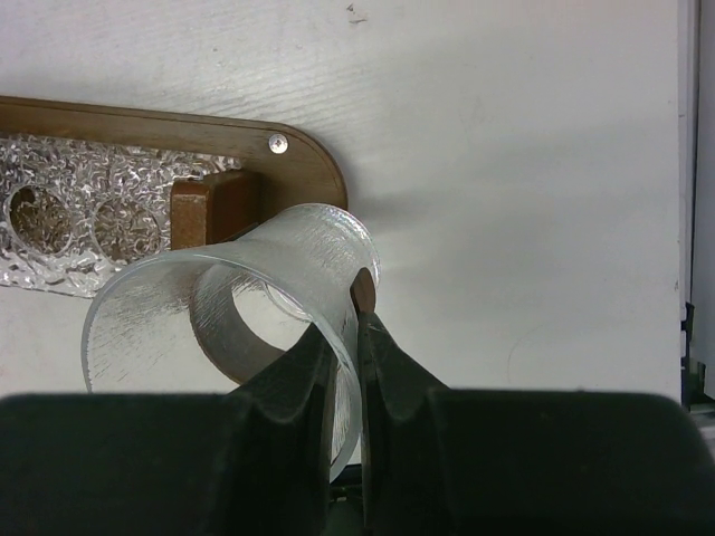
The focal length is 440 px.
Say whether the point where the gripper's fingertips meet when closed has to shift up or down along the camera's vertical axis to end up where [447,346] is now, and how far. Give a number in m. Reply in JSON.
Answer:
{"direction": "down", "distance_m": 0.039}

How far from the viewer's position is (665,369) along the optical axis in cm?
30.8

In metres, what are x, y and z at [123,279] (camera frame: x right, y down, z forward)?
(-0.068, 0.004, 0.127)

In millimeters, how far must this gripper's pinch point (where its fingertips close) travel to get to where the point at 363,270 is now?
31

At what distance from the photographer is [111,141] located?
0.883 feet

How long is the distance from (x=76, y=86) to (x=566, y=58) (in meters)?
0.312

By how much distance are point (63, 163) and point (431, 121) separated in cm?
20.3

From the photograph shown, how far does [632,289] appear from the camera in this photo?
29.4cm

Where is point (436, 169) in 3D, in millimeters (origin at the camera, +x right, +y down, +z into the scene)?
(52, -63, 283)

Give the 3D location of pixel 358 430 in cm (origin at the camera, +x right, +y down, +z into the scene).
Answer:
(0.1, 4.6, 12.2)

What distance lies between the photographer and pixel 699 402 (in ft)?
1.050

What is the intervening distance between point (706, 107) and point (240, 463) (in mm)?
334

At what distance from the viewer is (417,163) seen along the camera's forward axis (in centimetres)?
28.3

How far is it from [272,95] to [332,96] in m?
0.039

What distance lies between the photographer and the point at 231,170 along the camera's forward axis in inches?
9.97

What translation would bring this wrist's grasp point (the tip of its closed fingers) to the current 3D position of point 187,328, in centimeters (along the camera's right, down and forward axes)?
(-6.0, 0.5, 1.6)

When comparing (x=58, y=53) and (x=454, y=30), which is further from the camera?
(x=58, y=53)

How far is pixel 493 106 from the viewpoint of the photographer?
270 millimetres

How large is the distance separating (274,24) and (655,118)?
0.239 meters

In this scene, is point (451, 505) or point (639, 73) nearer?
point (451, 505)

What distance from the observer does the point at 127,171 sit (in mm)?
204

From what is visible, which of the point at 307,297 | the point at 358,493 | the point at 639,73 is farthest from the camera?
the point at 358,493

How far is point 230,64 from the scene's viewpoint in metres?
0.276

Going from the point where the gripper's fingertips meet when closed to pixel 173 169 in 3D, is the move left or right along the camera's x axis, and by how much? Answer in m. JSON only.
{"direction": "left", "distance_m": 0.081}

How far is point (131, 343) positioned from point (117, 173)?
98 mm

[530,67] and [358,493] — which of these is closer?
[530,67]

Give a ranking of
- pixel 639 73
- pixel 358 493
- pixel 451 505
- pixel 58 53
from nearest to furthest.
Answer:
pixel 451 505 < pixel 639 73 < pixel 58 53 < pixel 358 493
